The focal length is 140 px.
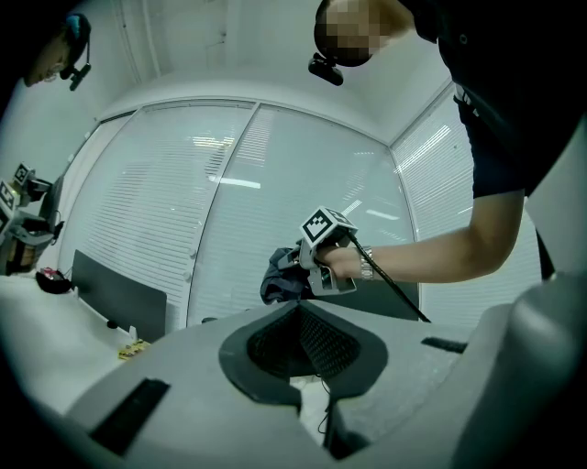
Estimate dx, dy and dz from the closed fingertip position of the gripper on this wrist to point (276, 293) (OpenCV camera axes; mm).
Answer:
(-52, 97, 212)

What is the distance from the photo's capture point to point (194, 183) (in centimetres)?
58.2

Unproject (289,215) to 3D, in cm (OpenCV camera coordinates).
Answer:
(-2.4, -8.1, 65.5)

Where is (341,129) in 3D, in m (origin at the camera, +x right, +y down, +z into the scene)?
(0.414, -0.903, 1.011)

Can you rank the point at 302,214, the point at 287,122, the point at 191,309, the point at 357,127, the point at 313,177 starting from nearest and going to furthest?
1. the point at 191,309
2. the point at 302,214
3. the point at 313,177
4. the point at 287,122
5. the point at 357,127

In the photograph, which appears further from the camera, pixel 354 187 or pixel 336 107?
pixel 336 107

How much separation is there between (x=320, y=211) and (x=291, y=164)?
610 millimetres

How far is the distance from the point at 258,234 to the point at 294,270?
1.082ft

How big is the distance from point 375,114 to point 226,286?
7.533 ft

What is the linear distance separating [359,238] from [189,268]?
2.706 feet

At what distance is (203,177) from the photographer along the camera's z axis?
1.973 feet

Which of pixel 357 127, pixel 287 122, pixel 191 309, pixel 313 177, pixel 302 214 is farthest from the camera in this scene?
pixel 357 127

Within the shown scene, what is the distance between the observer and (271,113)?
883 mm

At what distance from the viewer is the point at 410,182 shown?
91.2 centimetres

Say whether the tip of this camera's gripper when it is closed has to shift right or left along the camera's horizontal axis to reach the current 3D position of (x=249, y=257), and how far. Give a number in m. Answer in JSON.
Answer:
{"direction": "left", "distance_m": 0.197}

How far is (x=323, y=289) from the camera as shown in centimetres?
23.3

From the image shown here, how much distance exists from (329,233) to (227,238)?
0.476 meters

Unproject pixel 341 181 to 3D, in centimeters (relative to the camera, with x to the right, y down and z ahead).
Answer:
(29.3, -31.5, 80.3)

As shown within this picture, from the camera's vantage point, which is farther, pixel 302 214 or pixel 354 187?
pixel 354 187

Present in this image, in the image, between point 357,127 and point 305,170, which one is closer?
point 305,170

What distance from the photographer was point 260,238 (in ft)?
1.946

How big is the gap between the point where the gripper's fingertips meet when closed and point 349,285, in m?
0.173

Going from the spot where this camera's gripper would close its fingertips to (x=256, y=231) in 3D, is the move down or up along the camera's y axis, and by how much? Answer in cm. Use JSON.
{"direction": "up", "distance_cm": 5.9}

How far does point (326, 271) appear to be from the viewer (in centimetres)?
24.5

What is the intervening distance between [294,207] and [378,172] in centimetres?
78.2

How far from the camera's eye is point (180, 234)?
19.72 inches

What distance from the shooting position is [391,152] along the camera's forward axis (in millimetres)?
1100
